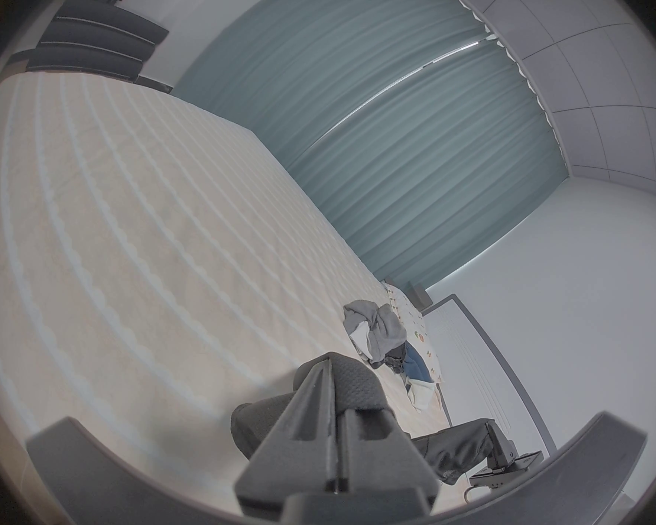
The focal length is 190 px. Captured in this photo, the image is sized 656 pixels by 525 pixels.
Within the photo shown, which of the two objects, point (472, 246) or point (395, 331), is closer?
point (395, 331)

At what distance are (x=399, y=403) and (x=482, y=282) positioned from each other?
52.70 inches

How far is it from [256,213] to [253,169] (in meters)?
0.324

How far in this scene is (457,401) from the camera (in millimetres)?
782

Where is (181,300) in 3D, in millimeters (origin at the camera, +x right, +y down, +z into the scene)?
(-203, 51, 226)

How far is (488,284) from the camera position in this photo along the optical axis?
124.7 cm

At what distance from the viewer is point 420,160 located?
4.462 ft

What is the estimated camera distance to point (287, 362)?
315mm

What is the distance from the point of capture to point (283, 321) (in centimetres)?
37.3

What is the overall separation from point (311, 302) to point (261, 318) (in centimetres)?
18.4

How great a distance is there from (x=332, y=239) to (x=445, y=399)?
1143 mm

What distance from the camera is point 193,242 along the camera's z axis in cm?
29.9

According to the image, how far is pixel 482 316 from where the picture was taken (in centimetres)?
109.8

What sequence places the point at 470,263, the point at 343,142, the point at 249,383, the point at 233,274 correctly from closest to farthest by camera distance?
the point at 249,383 < the point at 233,274 < the point at 343,142 < the point at 470,263

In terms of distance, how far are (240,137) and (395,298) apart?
139.0 centimetres

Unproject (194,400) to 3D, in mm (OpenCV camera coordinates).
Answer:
(-153, 156, 163)

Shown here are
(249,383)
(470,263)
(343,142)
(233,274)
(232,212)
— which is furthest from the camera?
(470,263)

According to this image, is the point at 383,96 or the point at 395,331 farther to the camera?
the point at 383,96

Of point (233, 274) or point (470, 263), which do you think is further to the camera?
point (470, 263)

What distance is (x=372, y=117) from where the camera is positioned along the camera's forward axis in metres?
1.283

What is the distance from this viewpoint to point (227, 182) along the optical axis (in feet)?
1.650

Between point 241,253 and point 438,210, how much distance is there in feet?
5.403

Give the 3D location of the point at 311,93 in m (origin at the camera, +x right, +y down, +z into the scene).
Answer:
(-0.142, -1.365, 1.257)
